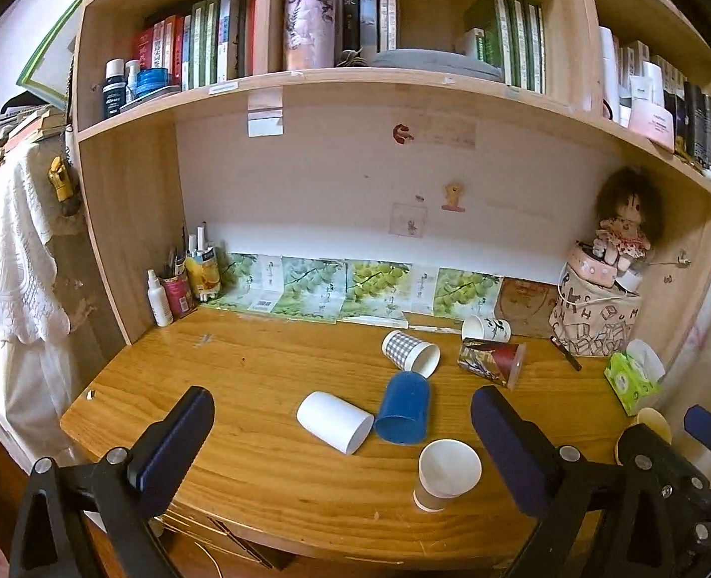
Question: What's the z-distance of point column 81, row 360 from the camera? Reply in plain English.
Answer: As far as I can tell, point column 81, row 360 is 45.4 cm from the camera.

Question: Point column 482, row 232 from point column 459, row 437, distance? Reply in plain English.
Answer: As the crow flies, point column 482, row 232 to point column 459, row 437 is 41.5 cm.

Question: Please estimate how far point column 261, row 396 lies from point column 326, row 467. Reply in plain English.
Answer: As the crow flies, point column 261, row 396 to point column 326, row 467 is 16.5 cm.

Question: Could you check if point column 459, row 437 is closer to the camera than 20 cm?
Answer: no

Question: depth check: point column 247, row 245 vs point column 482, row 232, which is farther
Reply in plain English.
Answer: Comparing point column 482, row 232 and point column 247, row 245, the more distant object is point column 247, row 245.

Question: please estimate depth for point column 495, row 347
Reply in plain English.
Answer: The z-distance from the camera to point column 495, row 347 is 47.5 cm.

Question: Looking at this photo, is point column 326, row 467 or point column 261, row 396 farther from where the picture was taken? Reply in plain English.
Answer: In this photo, of point column 326, row 467 and point column 261, row 396, the more distant one is point column 261, row 396.

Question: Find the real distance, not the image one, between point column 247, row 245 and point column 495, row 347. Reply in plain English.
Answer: The real-world distance between point column 247, row 245 and point column 495, row 347 is approximately 58.2 cm.

